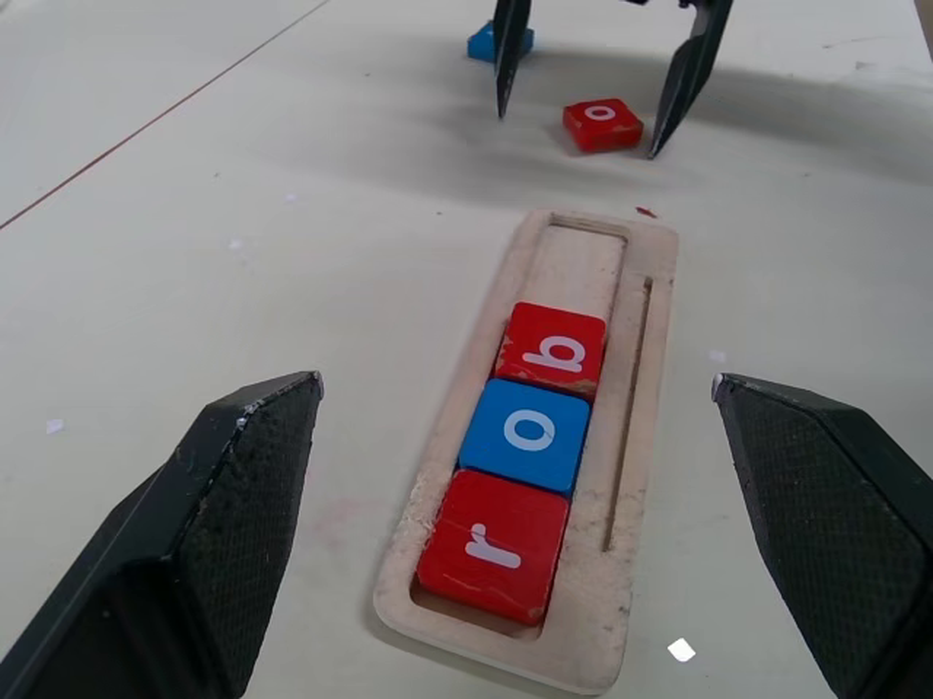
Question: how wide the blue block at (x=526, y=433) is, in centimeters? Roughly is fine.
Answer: Roughly 3cm.

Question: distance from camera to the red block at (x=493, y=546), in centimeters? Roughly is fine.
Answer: 14cm or so.

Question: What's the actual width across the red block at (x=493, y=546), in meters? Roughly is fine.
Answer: The red block at (x=493, y=546): about 0.03m.

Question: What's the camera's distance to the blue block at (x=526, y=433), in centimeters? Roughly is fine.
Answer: About 16cm from the camera.

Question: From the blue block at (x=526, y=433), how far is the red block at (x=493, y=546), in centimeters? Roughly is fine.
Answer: 3cm

